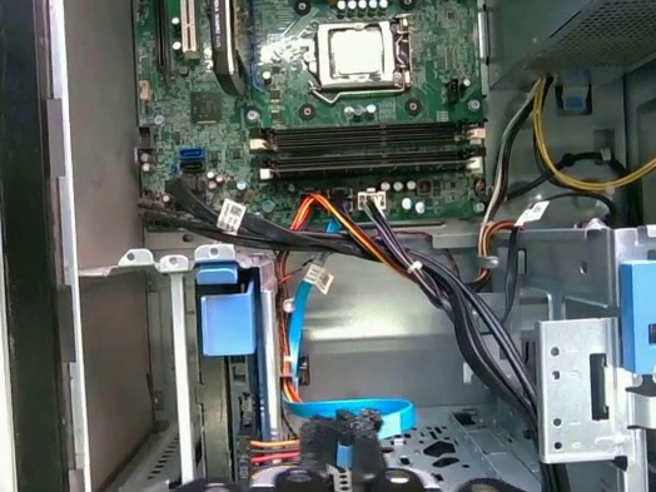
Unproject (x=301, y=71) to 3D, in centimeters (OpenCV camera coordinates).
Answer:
(-1.9, -12.4, 35.1)

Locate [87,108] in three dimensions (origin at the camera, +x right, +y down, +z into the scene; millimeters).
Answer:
(-133, -76, 267)

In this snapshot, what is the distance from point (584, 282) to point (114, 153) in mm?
273

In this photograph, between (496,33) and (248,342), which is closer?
(248,342)

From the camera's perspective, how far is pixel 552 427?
0.695ft

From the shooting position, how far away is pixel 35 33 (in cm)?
19.1

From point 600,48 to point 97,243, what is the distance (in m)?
0.31

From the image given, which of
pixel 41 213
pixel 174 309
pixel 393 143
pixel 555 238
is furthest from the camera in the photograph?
pixel 393 143

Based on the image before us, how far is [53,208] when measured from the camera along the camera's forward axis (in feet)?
0.64

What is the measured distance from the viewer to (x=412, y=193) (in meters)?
0.35

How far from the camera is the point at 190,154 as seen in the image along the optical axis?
0.34 meters

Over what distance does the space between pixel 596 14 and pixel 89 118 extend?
0.27m

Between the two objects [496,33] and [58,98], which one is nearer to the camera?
[58,98]

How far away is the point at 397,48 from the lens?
0.35 meters

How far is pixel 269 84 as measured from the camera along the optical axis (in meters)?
0.35

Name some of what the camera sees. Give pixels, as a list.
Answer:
- flat blue cable (403, 417)

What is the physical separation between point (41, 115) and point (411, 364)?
0.953ft

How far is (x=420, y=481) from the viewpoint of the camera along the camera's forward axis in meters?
0.11
